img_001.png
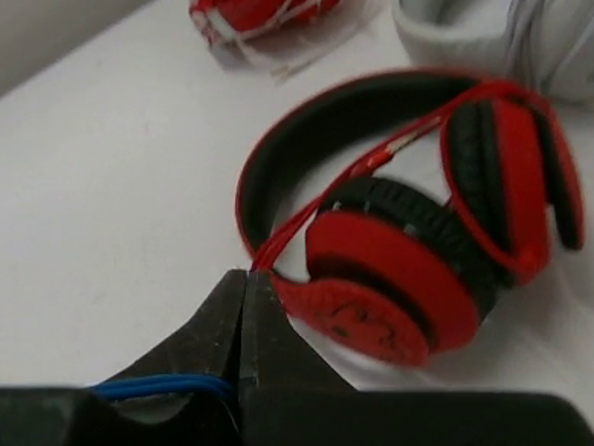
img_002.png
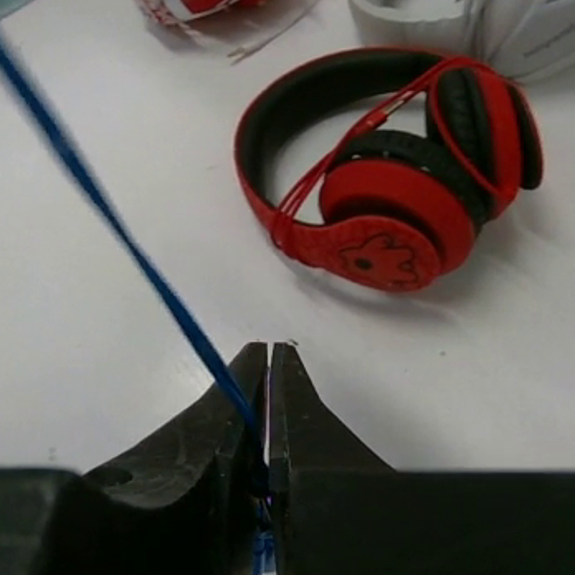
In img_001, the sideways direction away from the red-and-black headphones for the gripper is left.
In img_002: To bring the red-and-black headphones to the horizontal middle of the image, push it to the left.
